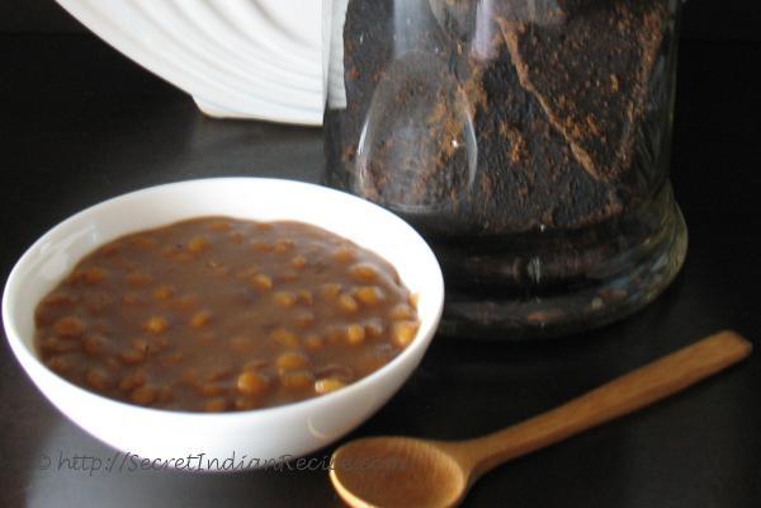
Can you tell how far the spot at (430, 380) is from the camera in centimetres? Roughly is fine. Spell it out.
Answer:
Fifty-three centimetres
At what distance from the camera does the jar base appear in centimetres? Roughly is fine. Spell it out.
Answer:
Fifty-three centimetres
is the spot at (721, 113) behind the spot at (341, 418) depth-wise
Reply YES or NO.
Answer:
YES
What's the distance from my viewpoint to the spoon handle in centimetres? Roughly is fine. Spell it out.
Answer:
Fifty-one centimetres
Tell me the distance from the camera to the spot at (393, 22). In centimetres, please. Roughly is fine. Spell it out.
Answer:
Fifty-one centimetres
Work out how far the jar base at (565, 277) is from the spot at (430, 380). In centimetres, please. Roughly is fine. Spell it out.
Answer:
Five centimetres
